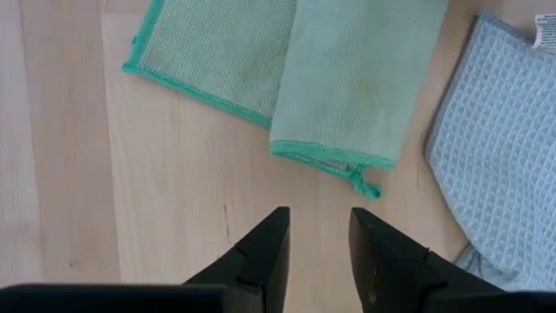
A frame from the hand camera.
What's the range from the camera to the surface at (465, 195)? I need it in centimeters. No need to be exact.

Around 22 cm

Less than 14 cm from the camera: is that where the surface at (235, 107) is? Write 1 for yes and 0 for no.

0

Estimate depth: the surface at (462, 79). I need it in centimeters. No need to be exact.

Around 23 cm

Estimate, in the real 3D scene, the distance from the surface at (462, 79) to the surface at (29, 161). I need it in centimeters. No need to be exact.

Around 30 cm

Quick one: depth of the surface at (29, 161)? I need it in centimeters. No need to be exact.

Around 21 cm

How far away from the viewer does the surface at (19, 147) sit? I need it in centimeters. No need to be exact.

Around 21 cm

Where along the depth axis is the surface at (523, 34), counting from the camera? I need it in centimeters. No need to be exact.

Around 23 cm

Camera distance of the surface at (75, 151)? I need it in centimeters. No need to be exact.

Around 21 cm

